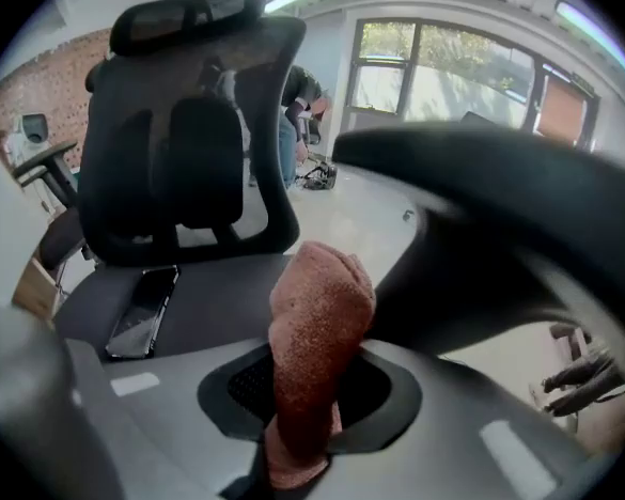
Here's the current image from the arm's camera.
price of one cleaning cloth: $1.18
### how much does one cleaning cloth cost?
$1.18

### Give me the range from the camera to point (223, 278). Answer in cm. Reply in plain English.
From the lens, point (223, 278) is about 22.5 cm away.

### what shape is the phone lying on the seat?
it's a flat rectangle.

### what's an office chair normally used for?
it's for sitting on, usually while working at a desk.

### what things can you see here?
office chair, phone, reddish cloth, windows, people

